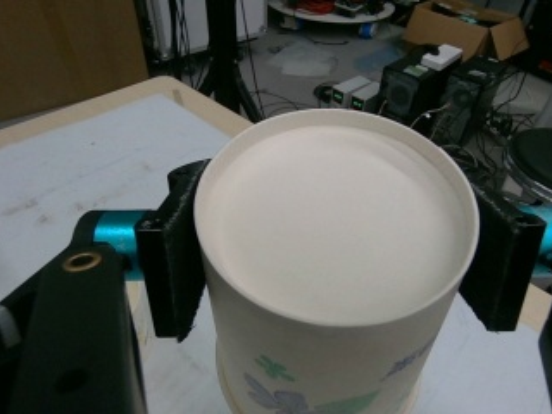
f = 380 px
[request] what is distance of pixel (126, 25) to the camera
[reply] 178.9 centimeters
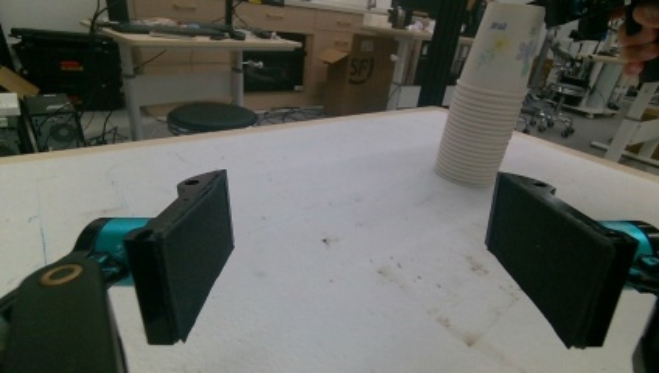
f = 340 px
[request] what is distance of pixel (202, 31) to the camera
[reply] 144.7 centimeters
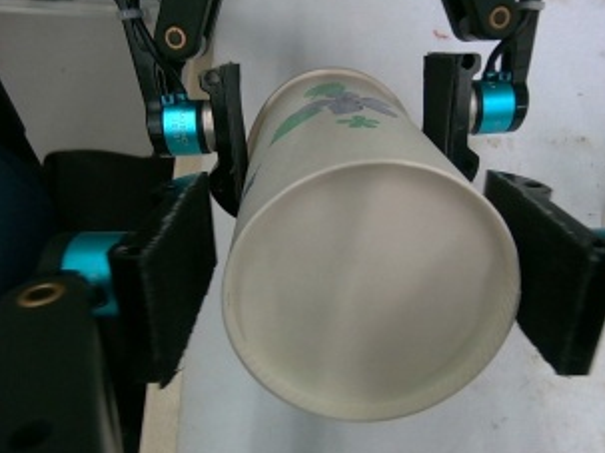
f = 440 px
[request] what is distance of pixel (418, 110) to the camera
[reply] 24.5 centimeters
